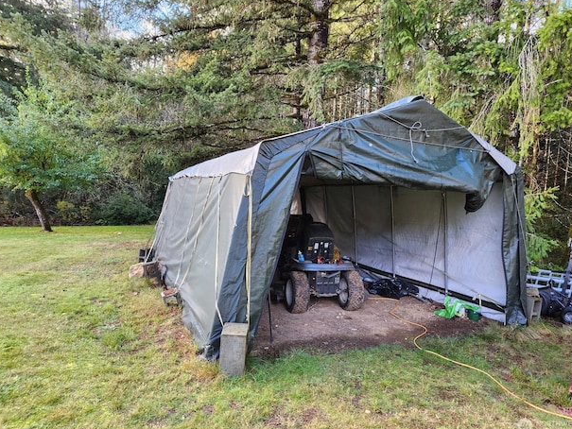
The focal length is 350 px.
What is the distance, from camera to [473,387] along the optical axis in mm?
2717

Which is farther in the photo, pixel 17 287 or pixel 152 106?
pixel 152 106

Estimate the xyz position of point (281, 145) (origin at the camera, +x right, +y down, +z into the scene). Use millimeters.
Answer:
(-41, -619, 3117)

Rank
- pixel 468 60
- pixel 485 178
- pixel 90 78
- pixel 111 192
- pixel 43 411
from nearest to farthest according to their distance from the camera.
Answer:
pixel 43 411
pixel 485 178
pixel 468 60
pixel 90 78
pixel 111 192

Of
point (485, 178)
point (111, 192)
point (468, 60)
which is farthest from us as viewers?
point (111, 192)

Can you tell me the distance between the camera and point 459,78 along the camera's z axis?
467 cm

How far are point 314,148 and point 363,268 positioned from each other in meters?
3.69

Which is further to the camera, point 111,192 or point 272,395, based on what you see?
point 111,192

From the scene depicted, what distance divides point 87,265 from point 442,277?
20.7 ft

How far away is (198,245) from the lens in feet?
13.4

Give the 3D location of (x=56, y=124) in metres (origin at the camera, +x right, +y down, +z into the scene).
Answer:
(-4.17, -1.64, 6.39)

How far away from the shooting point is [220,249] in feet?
10.6

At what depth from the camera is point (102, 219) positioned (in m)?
14.4

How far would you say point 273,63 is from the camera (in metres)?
7.13

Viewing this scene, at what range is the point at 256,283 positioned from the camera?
3.01 metres

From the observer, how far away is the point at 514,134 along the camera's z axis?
548cm

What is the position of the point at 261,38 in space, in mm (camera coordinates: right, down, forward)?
(-460, -3310, 6586)

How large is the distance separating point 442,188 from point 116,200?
13.9m

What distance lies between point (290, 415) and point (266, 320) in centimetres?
180

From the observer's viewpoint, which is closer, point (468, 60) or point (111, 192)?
point (468, 60)

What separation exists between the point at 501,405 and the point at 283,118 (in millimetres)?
5888

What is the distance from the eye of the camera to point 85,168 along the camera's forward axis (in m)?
11.2

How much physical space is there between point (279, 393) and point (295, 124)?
5.58 metres
